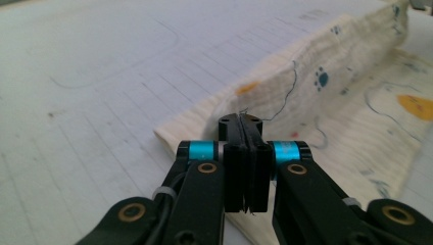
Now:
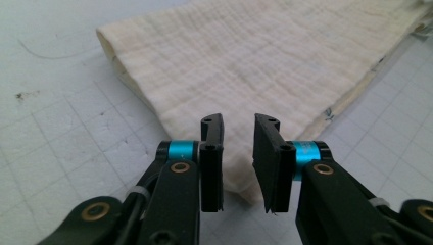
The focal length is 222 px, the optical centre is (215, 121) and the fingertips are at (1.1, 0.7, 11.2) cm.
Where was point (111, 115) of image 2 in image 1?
[116, 125]
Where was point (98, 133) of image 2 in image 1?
[107, 136]
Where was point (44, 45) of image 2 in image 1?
[68, 79]
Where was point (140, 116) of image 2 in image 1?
[138, 124]
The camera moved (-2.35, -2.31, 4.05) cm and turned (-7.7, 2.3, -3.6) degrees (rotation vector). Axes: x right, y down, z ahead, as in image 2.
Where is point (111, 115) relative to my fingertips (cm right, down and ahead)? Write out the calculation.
Same point in image 1: (116, 125)
Lens distortion: small
With the camera's turn undone = (116, 125) rotated by (7.7, -2.3, 3.6) degrees = (105, 88)
Parallax in y = 88 - 115 = -27 px
Pixels from centre = 88 - 121 = -33 px
Depth = (focal length * move down - pixels from centre * move ahead) / parallax = (222 * (-2.31) - (-33) * 4.05) / (-27) = (-512.82 - (-133.65)) / (-27) = -379.17 / (-27) = 14.0 cm
Right of the camera = (x - centre x) * depth / focal length = (111 - 215) * 14.0 / 222 = -6.6 cm
Down from the camera = (y - centre y) * depth / focal length = (115 - 121) * 14.0 / 222 = -0.4 cm
Offset = (right, down, depth) - fingertips = (-6.6, -0.4, 14.0) - (1.1, 0.7, 11.2) = (-7.7, -1.1, 2.8) cm
If I closed now, would that point be between the fingertips? no
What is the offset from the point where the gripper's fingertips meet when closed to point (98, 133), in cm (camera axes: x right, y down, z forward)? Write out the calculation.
Same point in image 1: (107, 136)
Lens distortion: small
With the camera's turn undone = (107, 136) rotated by (7.7, -2.3, 3.6) degrees = (96, 99)
Parallax in y = 99 - 133 = -34 px
Pixels from centre = 99 - 121 = -22 px
Depth = (focal length * move down - pixels from centre * move ahead) / parallax = (222 * (-2.31) - (-22) * 4.05) / (-34) = (-512.82 - (-89.1)) / (-34) = -423.72 / (-34) = 12.5 cm
Right of the camera = (x - centre x) * depth / focal length = (98 - 215) * 12.5 / 222 = -6.6 cm
Down from the camera = (y - centre y) * depth / focal length = (133 - 121) * 12.5 / 222 = 0.7 cm
Offset = (right, down, depth) - fingertips = (-6.6, 0.7, 12.5) - (1.1, 0.7, 11.2) = (-7.7, 0.0, 1.3) cm
If I closed now, would that point be between the fingertips? no
